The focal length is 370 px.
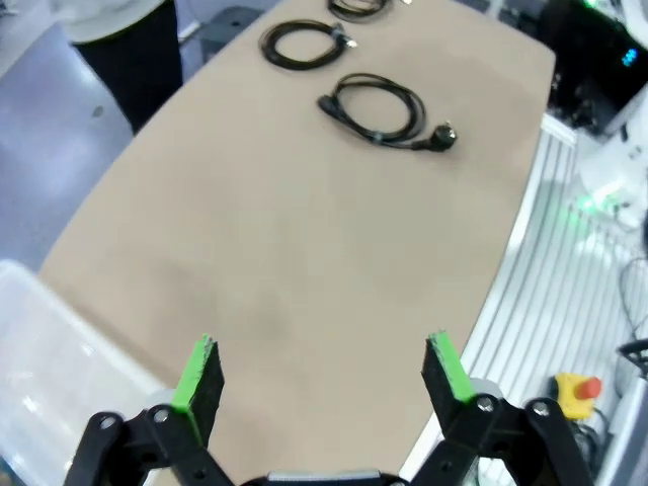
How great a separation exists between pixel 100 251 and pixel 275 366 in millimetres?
310

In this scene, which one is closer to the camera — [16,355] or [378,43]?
[16,355]

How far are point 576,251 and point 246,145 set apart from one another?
26.79 inches

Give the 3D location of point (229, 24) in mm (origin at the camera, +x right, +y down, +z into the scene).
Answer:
(-396, -948, 1313)

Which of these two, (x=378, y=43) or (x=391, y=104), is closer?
(x=391, y=104)

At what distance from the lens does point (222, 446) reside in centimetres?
39.7

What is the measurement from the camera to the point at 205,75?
594 millimetres

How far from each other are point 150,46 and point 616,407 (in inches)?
50.09

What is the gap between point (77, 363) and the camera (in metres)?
0.416

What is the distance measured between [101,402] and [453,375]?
1.562 ft

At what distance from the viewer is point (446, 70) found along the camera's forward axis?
2.000 feet

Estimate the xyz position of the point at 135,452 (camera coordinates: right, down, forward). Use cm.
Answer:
(-5.7, 6.2, 9.0)

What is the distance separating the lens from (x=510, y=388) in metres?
0.561

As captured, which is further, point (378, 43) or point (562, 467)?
point (378, 43)

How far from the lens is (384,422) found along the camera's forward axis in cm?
41.0

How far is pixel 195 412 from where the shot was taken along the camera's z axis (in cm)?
10.8

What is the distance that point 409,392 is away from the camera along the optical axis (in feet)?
1.388
